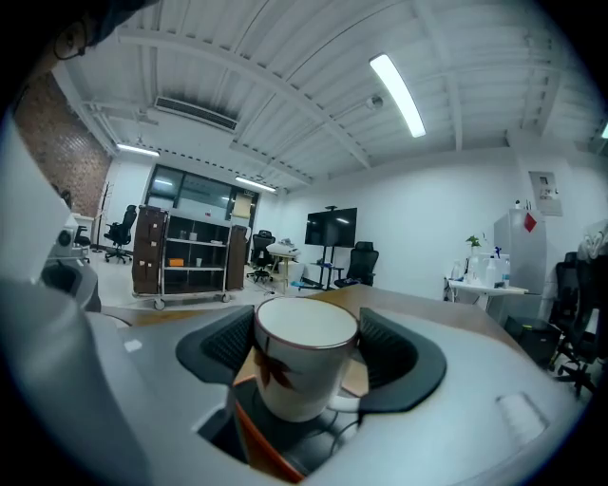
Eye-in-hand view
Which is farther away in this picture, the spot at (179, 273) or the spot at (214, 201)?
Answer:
The spot at (214, 201).
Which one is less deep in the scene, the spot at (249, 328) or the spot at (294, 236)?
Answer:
The spot at (249, 328).
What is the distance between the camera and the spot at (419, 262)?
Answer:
1.90 metres.
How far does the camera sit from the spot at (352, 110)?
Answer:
1.59 metres.
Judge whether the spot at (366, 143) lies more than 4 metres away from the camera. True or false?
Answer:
False.
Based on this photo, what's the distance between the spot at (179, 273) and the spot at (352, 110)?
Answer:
3.26 metres.
